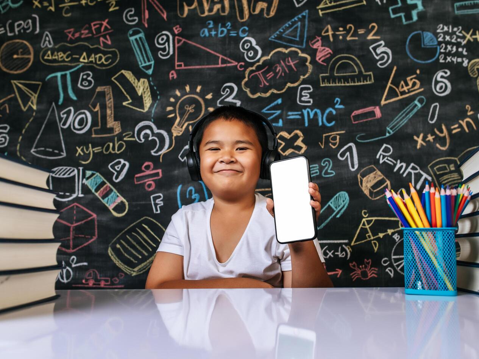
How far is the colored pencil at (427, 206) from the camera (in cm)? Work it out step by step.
Edges: (426, 182), (428, 222)
Actual size parallel to the image plane: about 7.1 cm
Size in the image = sqrt((428 - 426)^2 + (222 - 182)^2) = 40 px
Focal length: about 400 px
Distance from the camera = focal length * actual size / size in the image = 400 * 7.1 / 40 = 71.0 cm
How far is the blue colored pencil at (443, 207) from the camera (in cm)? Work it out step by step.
Edges: (442, 187), (444, 227)
Actual size parallel to the image plane: about 6.9 cm
Size in the image = sqrt((444 - 442)^2 + (227 - 187)^2) = 40 px
Distance from the camera = focal length * actual size / size in the image = 400 * 6.9 / 40 = 69.0 cm
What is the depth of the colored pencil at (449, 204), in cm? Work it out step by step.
Edges: (448, 187), (449, 227)
Actual size parallel to the image plane: about 7.0 cm
Size in the image = sqrt((449 - 448)^2 + (227 - 187)^2) = 40 px
Distance from the camera = focal length * actual size / size in the image = 400 * 7.0 / 40 = 70.0 cm
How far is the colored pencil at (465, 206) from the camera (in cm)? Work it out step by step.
Edges: (471, 192), (459, 219)
Actual size parallel to the image plane: about 5.3 cm
Size in the image = sqrt((471 - 459)^2 + (219 - 192)^2) = 30 px
Distance from the camera = focal length * actual size / size in the image = 400 * 5.3 / 30 = 70.7 cm
